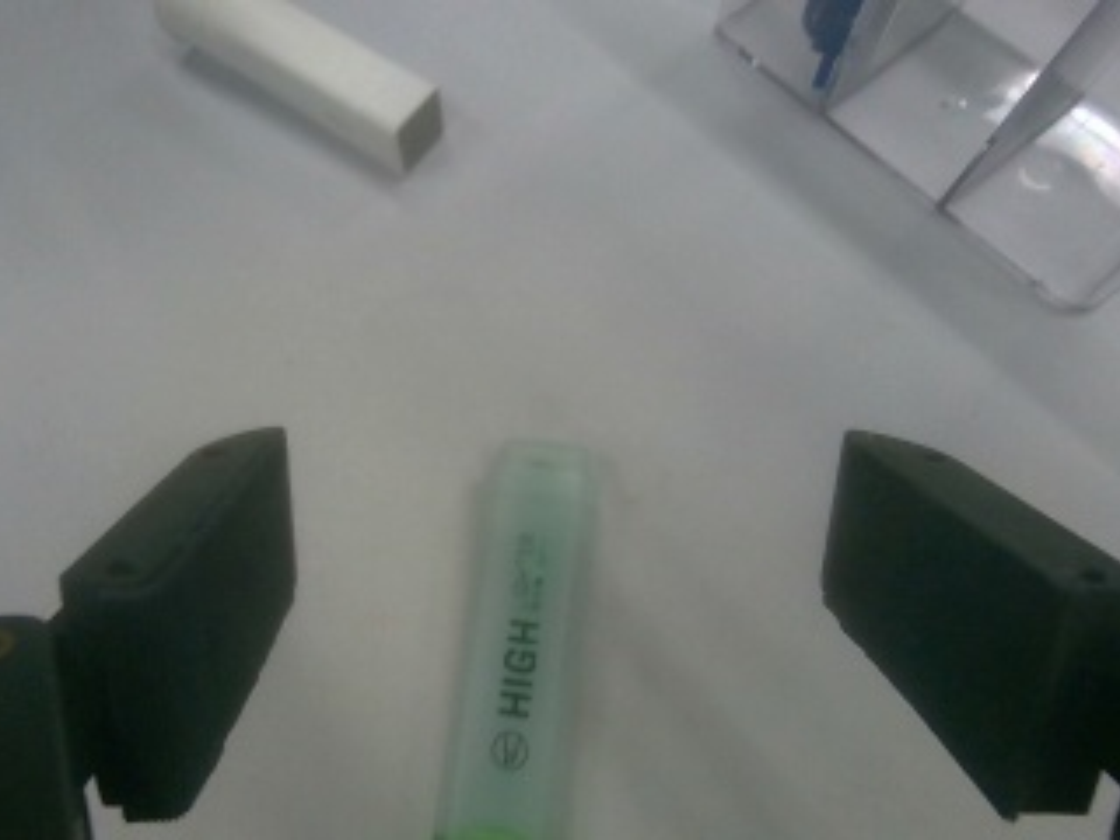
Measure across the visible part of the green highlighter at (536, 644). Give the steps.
Real size ≈ 2.2 cm
Opposite edges: (468, 639), (576, 648)
Apparent size = √((576 − 468)² + (648 − 639)²) = 108 px
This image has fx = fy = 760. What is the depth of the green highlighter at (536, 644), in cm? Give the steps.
Depth = focal length × real size / apparent size = 760 × 2.2 / 108 = 15.5 cm
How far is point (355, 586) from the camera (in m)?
0.173
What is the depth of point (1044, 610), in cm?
6.2
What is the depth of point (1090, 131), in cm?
20.2
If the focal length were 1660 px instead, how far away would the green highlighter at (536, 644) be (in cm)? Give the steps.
Depth = focal length × real size / apparent size = 1660 × 2.2 / 108 = 33.8 cm
